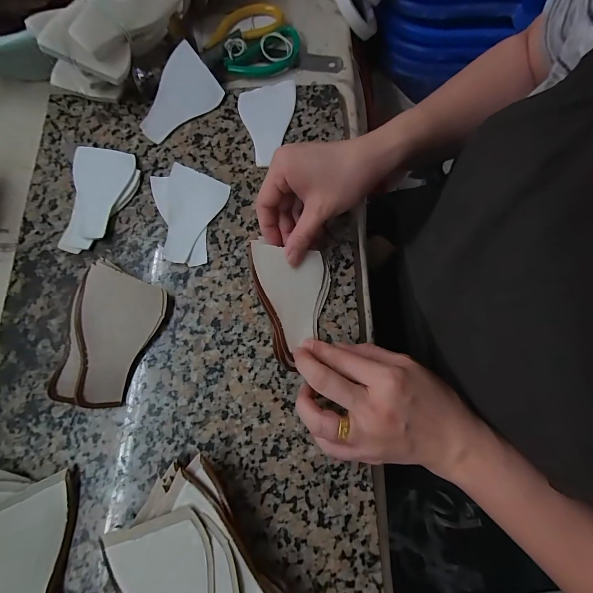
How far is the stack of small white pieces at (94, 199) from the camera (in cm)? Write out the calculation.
Opposite edges: (94, 146), (76, 254)
Physical span ≈ 11.6 cm
Span in pixels = sqrt((94 - 76)^2 + (254 - 146)^2) = 109 px
Focal length ≈ 310 px
Distance = focal length * physical span / span in pixels = 310 * 11.6 / 109 = 33.0 cm
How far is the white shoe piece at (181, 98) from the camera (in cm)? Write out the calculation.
Opposite edges: (139, 127), (211, 72)
Physical span ≈ 10.2 cm
Span in pixels = sqrt((211 - 139)^2 + (127 - 72)^2) = 91 px
Distance = focal length * physical span / span in pixels = 310 * 10.2 / 91 = 34.7 cm
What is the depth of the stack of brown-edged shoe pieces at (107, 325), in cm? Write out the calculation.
Opposite edges: (134, 276), (70, 404)
Physical span ≈ 13.1 cm
Span in pixels = sqrt((134 - 70)^2 + (404 - 276)^2) = 143 px
Distance = focal length * physical span / span in pixels = 310 * 13.1 / 143 = 28.4 cm
